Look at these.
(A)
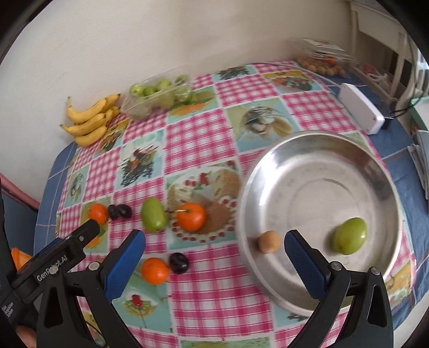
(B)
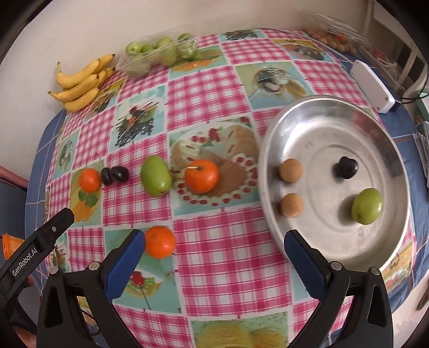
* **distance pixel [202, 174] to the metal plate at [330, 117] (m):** 0.191
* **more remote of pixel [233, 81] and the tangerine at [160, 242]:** pixel [233, 81]
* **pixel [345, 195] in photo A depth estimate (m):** 0.173
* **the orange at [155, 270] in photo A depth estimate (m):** 0.167
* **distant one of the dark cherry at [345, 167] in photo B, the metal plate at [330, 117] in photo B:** metal plate
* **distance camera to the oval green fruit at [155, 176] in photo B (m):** 0.172
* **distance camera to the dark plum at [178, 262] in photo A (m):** 0.175
